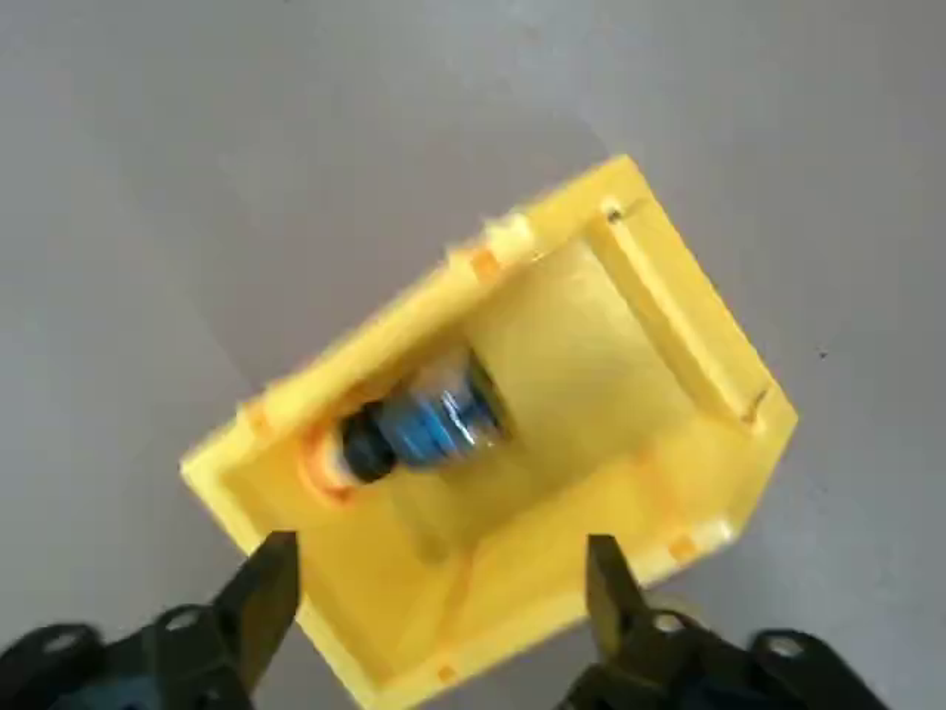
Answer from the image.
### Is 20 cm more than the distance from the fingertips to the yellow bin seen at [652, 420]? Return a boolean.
true

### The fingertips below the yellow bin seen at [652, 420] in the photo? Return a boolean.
true

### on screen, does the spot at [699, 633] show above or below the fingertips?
below

